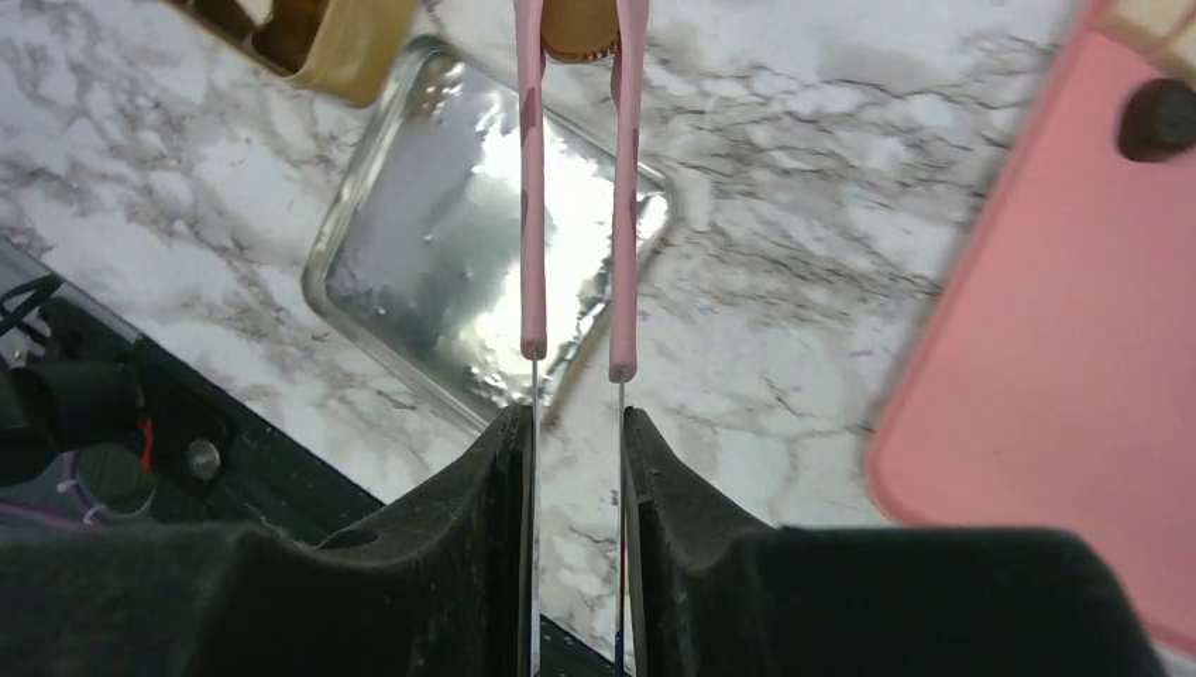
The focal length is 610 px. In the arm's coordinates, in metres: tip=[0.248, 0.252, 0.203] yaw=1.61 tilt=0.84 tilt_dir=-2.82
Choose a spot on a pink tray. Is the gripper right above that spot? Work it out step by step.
Pink tray: at (1035, 433)
Going straight down, the gripper lands at: (700, 351)
Offset right in the image ≈ 0.158 m
Offset up in the image ≈ -0.035 m
Image right, in the arm's axes = (cos(yaw), sin(yaw)) = (cos(1.61), sin(1.61)) = (-0.039, 0.999)
Image up, in the arm's axes = (-sin(yaw), cos(yaw)) = (-0.999, -0.039)
Move = offset right * image right + offset up * image up = 0.158 * (-0.039, 0.999) + (-0.035) * (-0.999, -0.039) = (0.029, 0.159) m
New position = tip + move = (0.248, 0.252) + (0.029, 0.159) = (0.277, 0.411) m
Distance to move = sqrt(0.029^2 + 0.159^2) = 0.162 m
Lined up (within 0.02 m)? 0.162 >= 0.02, so no
